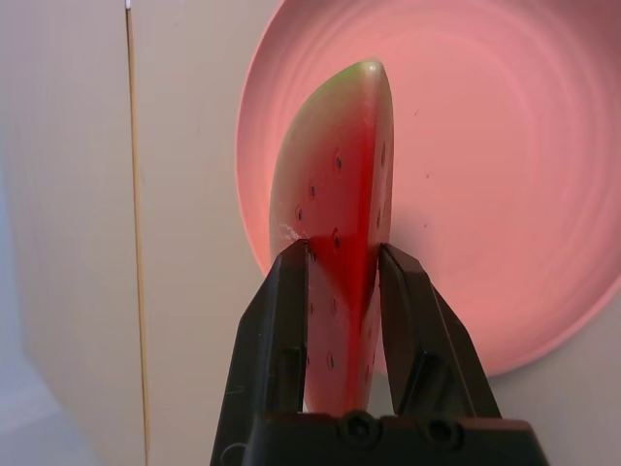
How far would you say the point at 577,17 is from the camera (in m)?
0.13

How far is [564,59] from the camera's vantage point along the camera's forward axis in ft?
0.45

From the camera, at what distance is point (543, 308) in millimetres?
151

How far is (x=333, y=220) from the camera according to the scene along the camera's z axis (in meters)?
0.12

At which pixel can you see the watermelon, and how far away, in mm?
(339, 208), 111 mm

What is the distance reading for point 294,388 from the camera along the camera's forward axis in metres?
0.08

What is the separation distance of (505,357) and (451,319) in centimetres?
8.7

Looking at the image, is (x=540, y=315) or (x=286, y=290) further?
(x=540, y=315)

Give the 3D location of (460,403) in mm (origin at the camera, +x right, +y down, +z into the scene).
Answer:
(29, 32, 73)

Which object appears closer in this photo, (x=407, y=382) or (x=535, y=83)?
(x=407, y=382)

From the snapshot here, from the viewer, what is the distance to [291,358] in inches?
3.16

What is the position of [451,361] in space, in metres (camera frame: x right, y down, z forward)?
(0.029, 0.026, 0.079)

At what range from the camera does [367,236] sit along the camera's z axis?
4.18 inches

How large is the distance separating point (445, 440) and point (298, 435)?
0.078 feet

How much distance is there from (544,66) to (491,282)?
0.09m

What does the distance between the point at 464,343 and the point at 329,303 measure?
0.149 ft

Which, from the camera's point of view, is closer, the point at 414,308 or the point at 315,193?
the point at 414,308

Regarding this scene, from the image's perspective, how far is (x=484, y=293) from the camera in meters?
0.17
